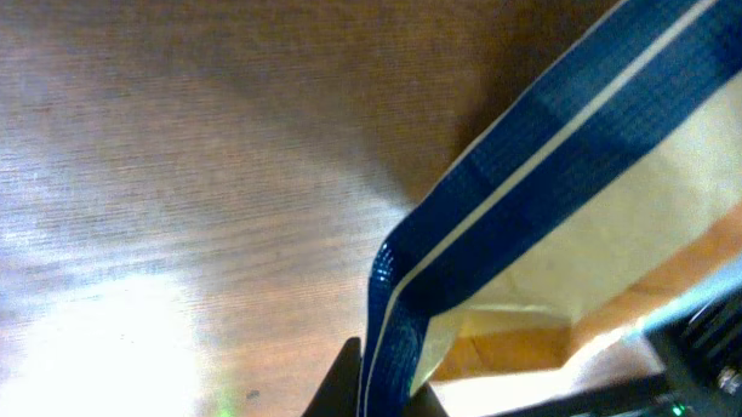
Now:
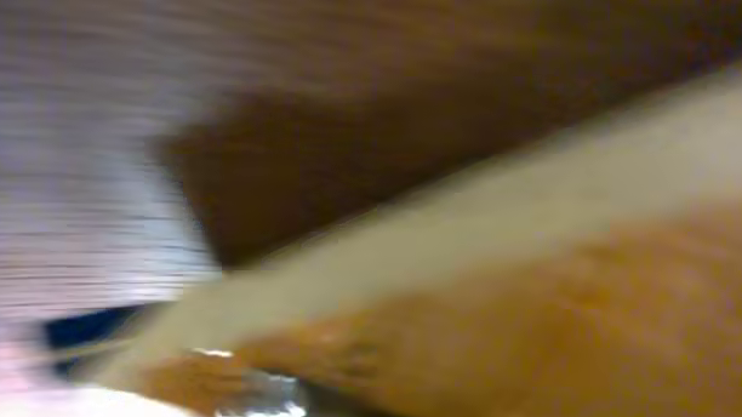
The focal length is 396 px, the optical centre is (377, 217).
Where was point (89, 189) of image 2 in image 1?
[216, 82]
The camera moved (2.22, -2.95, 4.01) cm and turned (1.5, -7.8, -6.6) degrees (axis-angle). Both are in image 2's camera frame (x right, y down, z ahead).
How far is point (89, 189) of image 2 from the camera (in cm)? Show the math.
In image 1: (216, 82)
Lens distortion: small
Corrected for the turn = (216, 82) rotated by (-1.5, 7.8, 6.6) degrees = (292, 85)
Shift in x = 292 - 89 = 203 px
Pixels from centre = 292 - 377 = -85 px
Depth = (focal length * move right - pixels from centre * move ahead) / shift = (396 * 2.22 - (-85) * 4.01) / 203 = (879.12 - (-340.85)) / 203 = 1219.97 / 203 = 6.0 cm
